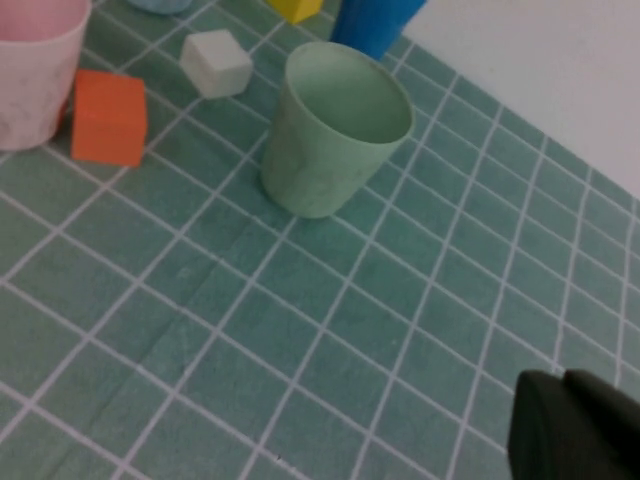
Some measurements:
width check, the sage green cup vs 3 inches: is it wider
Yes or no?
yes

Tell me the distance from the camera to the sage green cup.
12.5 inches.

